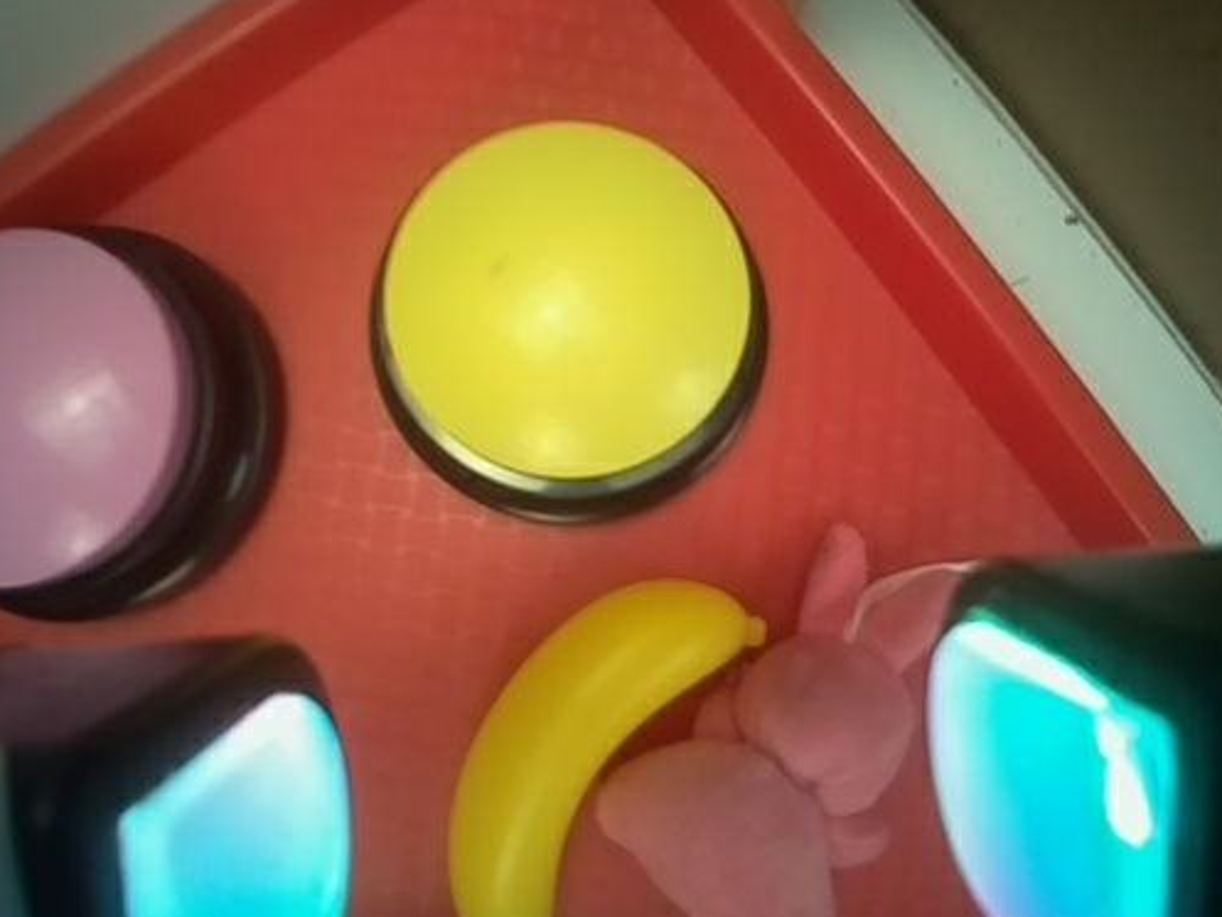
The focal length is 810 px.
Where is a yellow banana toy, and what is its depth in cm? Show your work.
Pixel: (650, 640)
Edge pixels: (457, 913), (692, 582)
Size in the image = sqrt((692 - 457)^2 + (913 - 582)^2) = 406 px
True size ≈ 8.0 cm
Distance from the camera = focal length * true size / size in the image = 810 * 8.0 / 406 = 16.0 cm
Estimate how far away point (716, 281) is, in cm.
15.5
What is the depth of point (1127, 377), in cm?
20.5
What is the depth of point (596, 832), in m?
0.175
